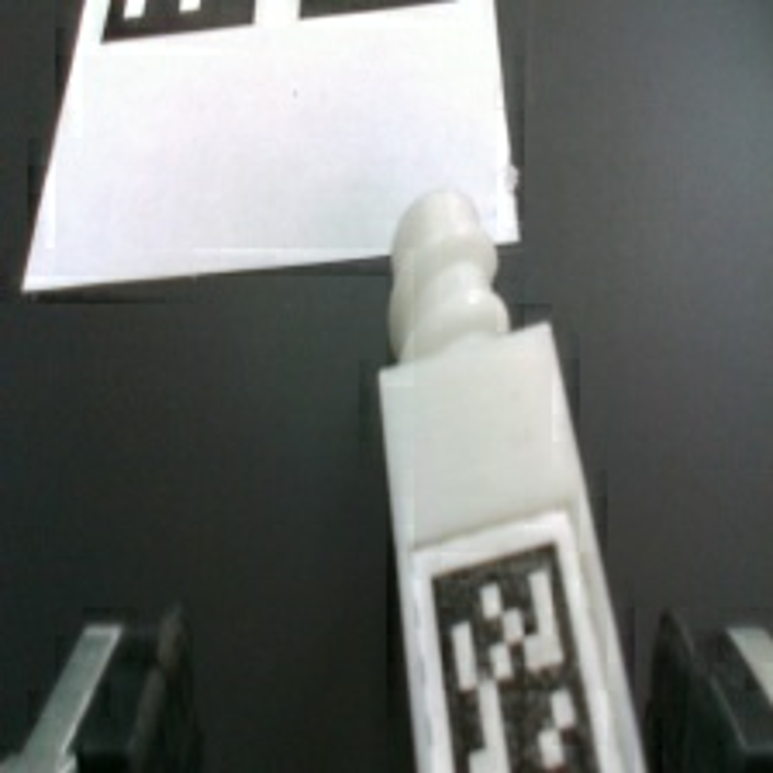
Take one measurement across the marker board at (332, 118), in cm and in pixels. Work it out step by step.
True span ≈ 13.1 cm
Edge pixels: (53, 147), (502, 102)
Span in pixels = √((502 - 53)² + (147 - 102)²) = 451 px
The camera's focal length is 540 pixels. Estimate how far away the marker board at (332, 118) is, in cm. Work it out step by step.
Distance = focal length · true span / span in pixels = 540 · 13.1 / 451 = 15.7 cm
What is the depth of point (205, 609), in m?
0.118
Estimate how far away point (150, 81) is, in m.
0.166
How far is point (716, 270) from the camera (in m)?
0.133
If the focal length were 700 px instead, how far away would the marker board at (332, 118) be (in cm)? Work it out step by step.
Distance = focal length · true span / span in pixels = 700 · 13.1 / 451 = 20.3 cm
